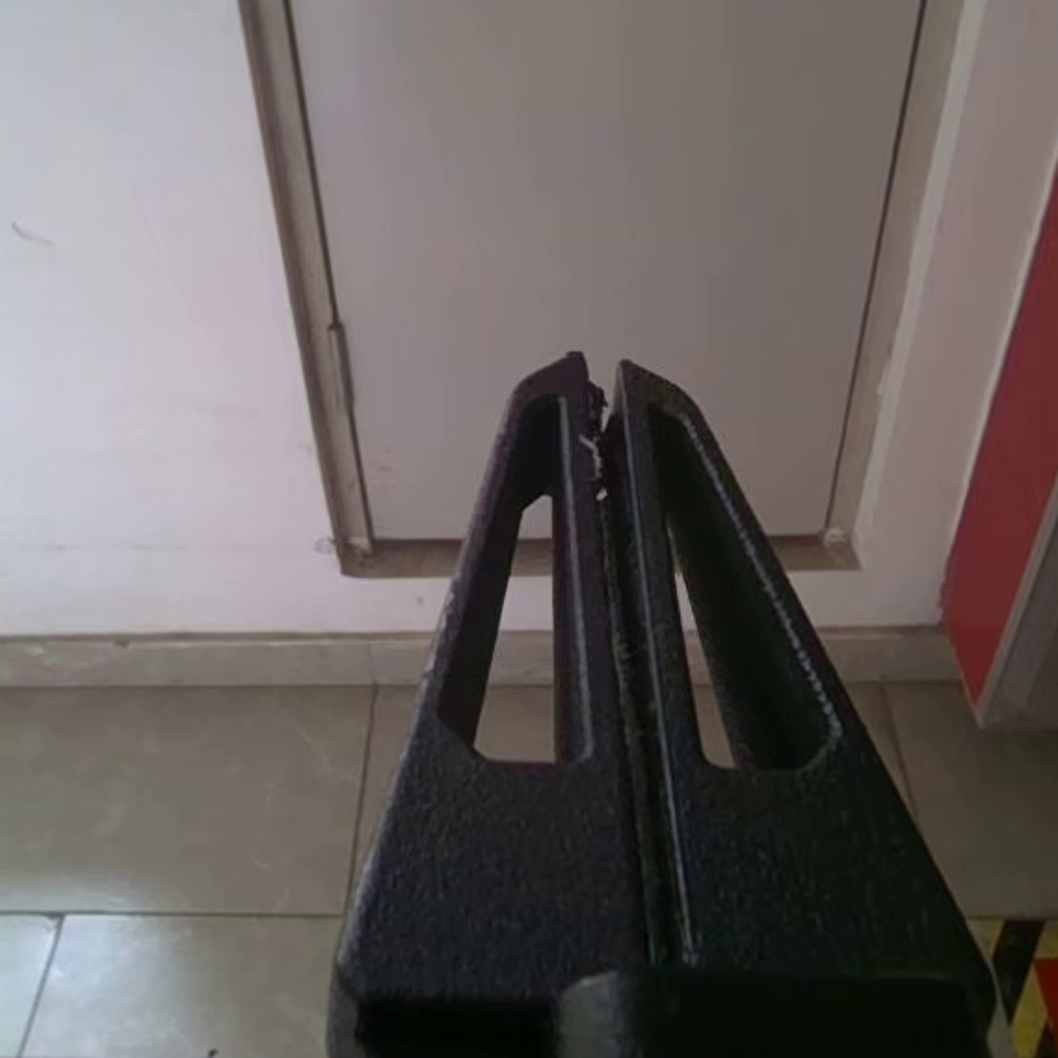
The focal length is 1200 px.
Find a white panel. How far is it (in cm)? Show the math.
Pixel: (603, 144)
Edge pixels: (311, 161), (891, 161)
Size in the image = 891 - 311 = 580 px
Real size ≈ 50.4 cm
Distance = focal length × real size / size in the image = 1200 × 50.4 / 580 = 104.3 cm
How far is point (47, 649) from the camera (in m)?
1.426
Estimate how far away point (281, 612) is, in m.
1.395
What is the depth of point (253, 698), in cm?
144.9
